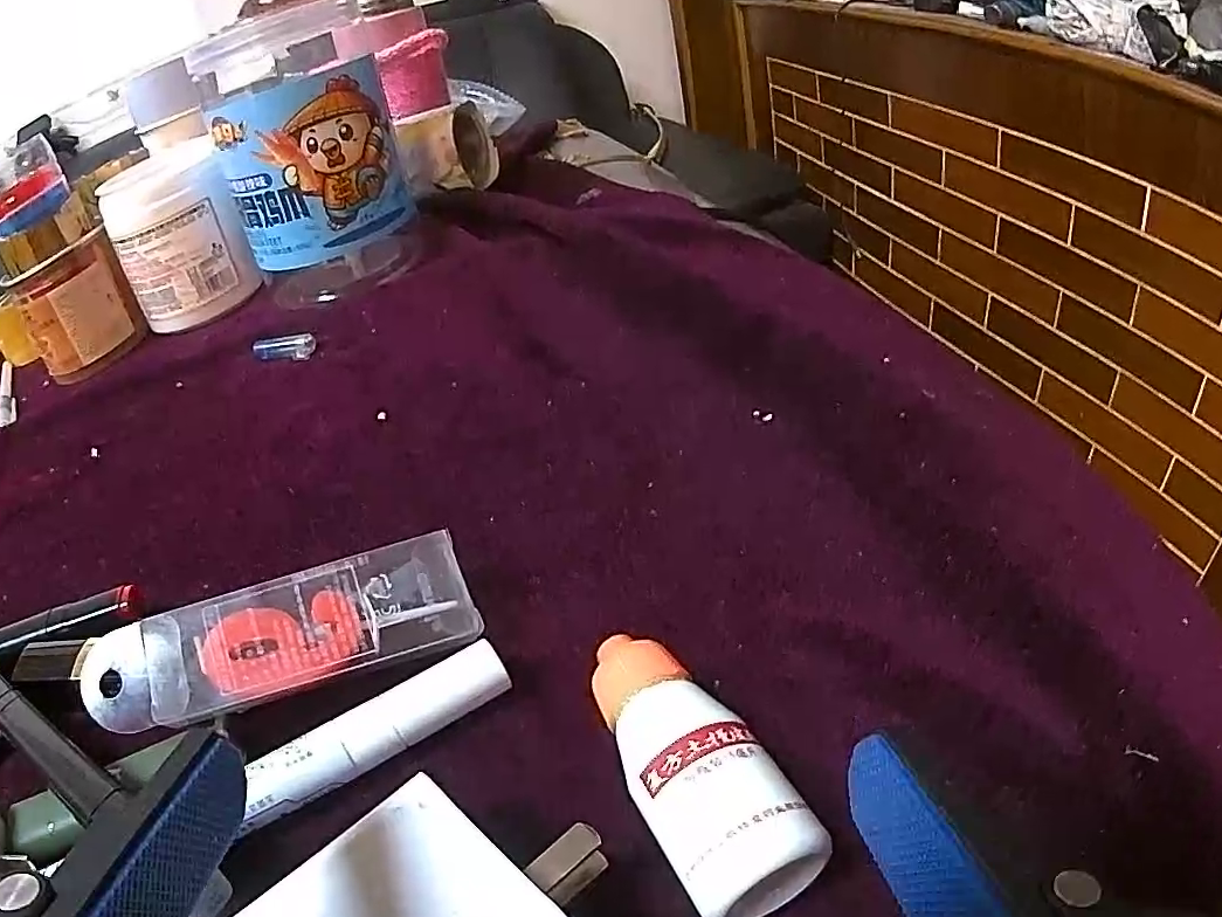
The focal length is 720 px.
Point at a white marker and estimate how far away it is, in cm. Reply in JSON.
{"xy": [395, 724], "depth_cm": 15.9}
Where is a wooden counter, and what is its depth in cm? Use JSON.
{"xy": [1109, 250], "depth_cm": 51.8}
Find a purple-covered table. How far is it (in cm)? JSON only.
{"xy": [699, 461], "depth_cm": 22.1}
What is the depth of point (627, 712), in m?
0.143
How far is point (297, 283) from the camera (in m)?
0.361
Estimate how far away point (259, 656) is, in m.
0.167
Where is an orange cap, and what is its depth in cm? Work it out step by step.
Location: (639, 676)
Opposite edges: (593, 693), (664, 648)
Apparent size = sqrt((664 - 593)^2 + (693 - 648)^2) = 84 px
Physical size: about 1.8 cm
Depth = focal length * physical size / apparent size = 720 * 1.8 / 84 = 15.4 cm
